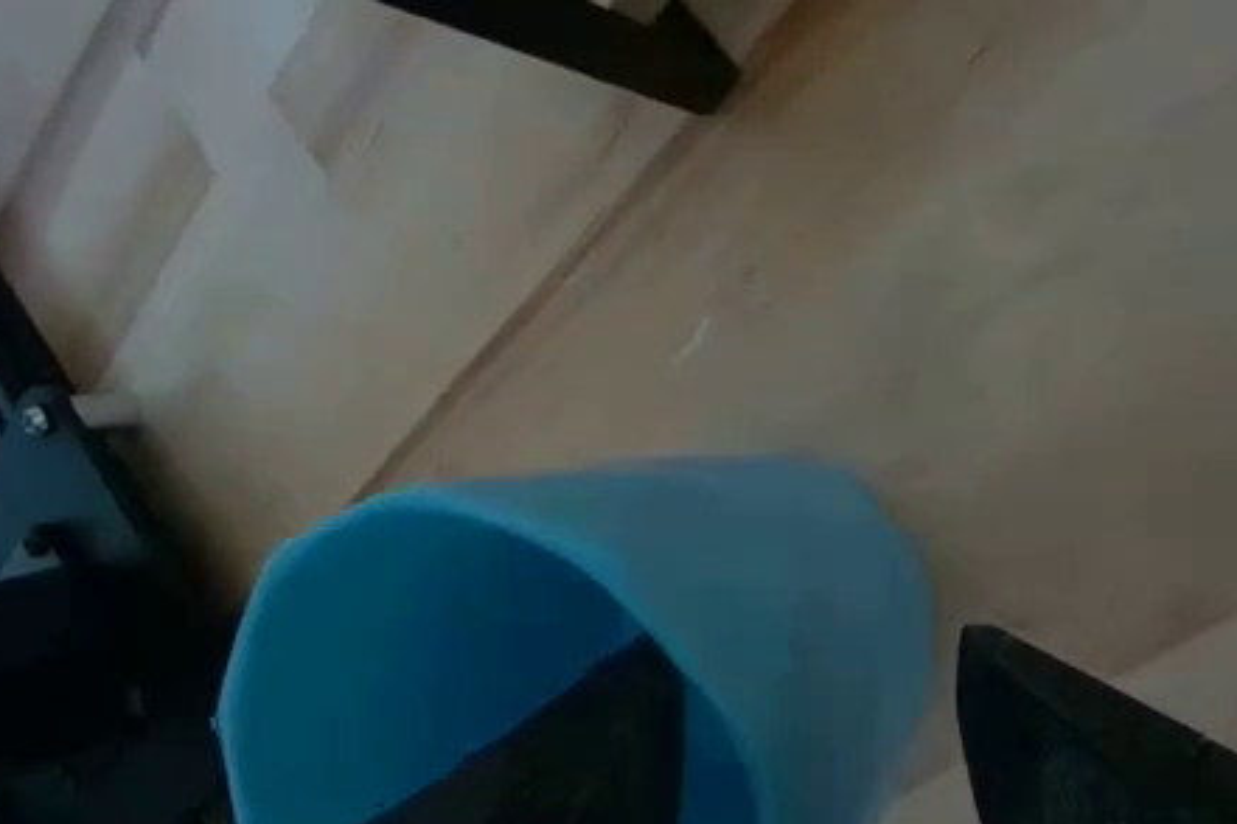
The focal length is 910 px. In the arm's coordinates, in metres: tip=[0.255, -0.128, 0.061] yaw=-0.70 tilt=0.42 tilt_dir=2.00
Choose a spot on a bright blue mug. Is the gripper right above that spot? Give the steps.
Bright blue mug: at (685, 646)
Going straight down, the gripper lands at: (834, 672)
Gap right in the picture: about -0.011 m
Gap up in the picture: about 0.008 m
Picture right, in the arm's axes = (cos(yaw), sin(yaw)) = (cos(-0.70), sin(-0.70)) = (0.765, -0.644)
Picture up, in the arm's axes = (-sin(yaw), cos(yaw)) = (0.644, 0.765)
Move = gap right * picture right + gap up * picture up = -0.011 * (0.765, -0.644) + 0.008 * (0.644, 0.765) = (-0.003, 0.013) m
Target = tip + move = (0.255, -0.128) + (-0.003, 0.013) = (0.252, -0.115) m
Distance to move = sqrt((-0.003)^2 + 0.013^2) = 0.013 m
Lined up (within 0.02 m)? 0.013 < 0.02, so yes
